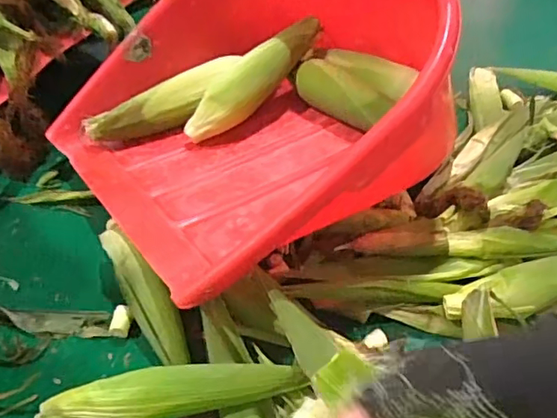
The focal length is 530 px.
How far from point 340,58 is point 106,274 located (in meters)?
0.46

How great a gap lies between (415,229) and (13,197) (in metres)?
0.53

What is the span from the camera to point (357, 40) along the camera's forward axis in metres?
0.80

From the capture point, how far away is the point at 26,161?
0.73 metres

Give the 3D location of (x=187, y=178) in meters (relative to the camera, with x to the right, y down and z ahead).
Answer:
(-0.115, -0.039, 0.687)

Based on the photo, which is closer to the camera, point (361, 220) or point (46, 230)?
point (361, 220)

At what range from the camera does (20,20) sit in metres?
0.76

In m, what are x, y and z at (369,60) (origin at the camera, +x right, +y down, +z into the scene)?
(0.136, -0.218, 0.785)

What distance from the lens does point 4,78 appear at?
76.1 centimetres

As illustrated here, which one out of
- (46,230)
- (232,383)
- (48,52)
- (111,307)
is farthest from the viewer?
(48,52)

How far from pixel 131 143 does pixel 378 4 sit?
0.38 m

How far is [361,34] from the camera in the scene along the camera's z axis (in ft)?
2.58

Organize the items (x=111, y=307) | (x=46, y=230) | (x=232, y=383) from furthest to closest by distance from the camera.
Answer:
(x=46, y=230) > (x=111, y=307) > (x=232, y=383)

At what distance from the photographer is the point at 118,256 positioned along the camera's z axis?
594 millimetres

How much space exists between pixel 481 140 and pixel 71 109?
56.1 centimetres

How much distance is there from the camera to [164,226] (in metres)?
0.60

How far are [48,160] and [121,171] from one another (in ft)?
0.53

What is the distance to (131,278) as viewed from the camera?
57.7 centimetres

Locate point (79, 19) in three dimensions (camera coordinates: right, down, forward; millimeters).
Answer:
(-302, -290, 840)

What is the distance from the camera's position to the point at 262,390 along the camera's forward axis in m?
0.47

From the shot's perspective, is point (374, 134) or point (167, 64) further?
point (167, 64)

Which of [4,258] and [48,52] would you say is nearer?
[4,258]

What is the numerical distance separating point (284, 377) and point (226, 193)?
0.834 feet
